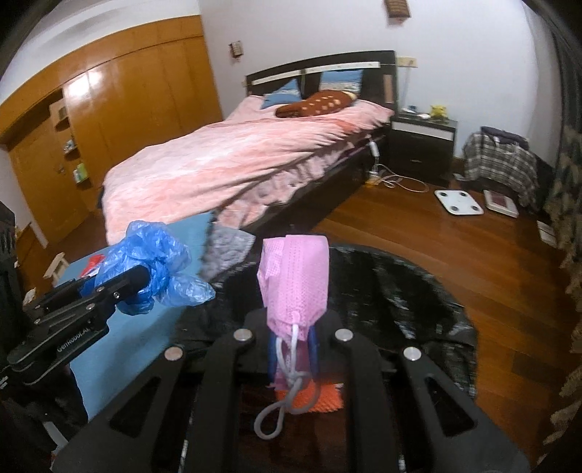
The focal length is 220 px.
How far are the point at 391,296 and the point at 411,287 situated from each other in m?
0.035

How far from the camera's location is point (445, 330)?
0.188 metres

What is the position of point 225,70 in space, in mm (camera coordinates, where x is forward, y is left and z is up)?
(2513, 985, 2502)

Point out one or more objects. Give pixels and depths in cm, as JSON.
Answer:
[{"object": "bag", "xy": [152, 254], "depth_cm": 15.9}, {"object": "folded pink face mask", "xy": [294, 276], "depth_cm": 10.9}]

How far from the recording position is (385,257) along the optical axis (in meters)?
0.304

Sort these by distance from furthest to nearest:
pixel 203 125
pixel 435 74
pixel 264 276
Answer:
pixel 203 125
pixel 435 74
pixel 264 276

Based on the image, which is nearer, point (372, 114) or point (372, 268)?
point (372, 268)

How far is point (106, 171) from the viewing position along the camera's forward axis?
6.947ft

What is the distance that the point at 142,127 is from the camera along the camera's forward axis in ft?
7.491

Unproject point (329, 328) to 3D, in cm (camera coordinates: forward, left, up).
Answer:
(8.6, -1.5, -3.7)

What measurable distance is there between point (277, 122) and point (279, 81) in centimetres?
134.4

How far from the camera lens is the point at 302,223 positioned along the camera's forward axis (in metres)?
1.126

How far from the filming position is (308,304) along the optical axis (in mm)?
99

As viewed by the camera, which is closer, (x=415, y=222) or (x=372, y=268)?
(x=372, y=268)

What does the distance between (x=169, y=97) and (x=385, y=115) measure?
288.6 cm

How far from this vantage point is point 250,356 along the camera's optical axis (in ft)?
0.233

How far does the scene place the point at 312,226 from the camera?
1203 millimetres

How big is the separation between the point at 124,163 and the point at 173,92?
6.177 feet
